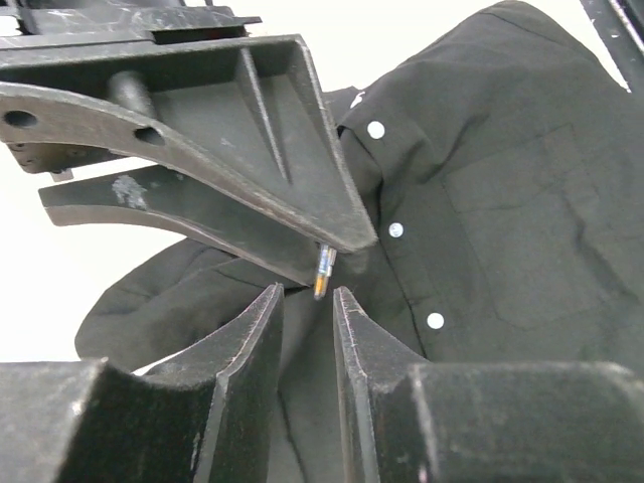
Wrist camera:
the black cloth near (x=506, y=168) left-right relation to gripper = right
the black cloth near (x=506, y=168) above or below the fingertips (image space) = above
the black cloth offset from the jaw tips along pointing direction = 16.6 cm
